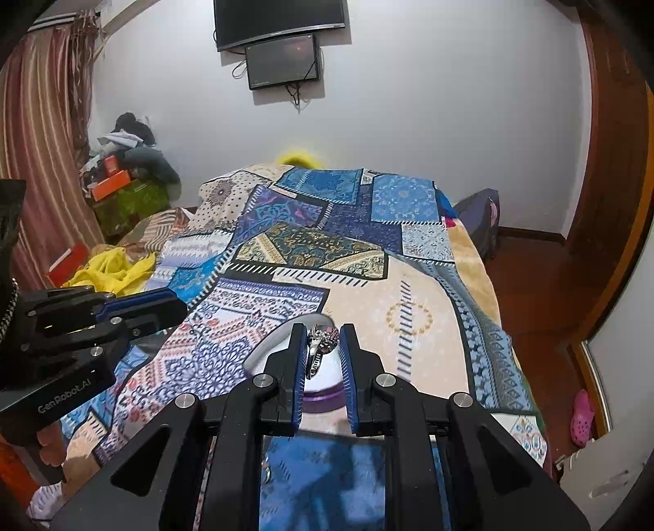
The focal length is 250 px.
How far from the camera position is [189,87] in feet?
3.752

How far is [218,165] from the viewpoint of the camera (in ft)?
4.859

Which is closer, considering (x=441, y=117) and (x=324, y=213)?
(x=324, y=213)

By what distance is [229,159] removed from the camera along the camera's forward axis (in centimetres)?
144.8

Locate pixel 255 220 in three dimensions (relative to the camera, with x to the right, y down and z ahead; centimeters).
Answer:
(-15.1, -11.8, 58.2)

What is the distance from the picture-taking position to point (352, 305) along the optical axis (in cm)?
30.6

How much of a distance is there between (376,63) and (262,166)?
914 mm

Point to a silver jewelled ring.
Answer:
(321, 343)

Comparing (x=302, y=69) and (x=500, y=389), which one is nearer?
(x=500, y=389)

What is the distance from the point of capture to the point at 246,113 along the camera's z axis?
4.113ft

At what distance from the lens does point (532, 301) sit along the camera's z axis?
100.8 cm

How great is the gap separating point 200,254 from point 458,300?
553 mm

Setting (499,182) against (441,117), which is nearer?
(441,117)

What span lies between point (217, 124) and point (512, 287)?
200.4cm

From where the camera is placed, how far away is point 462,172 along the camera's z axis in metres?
1.271

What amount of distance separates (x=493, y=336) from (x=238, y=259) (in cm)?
38.6

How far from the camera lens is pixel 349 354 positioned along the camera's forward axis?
0.097 meters

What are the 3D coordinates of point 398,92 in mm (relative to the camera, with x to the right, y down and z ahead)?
(433, -960, 1066)
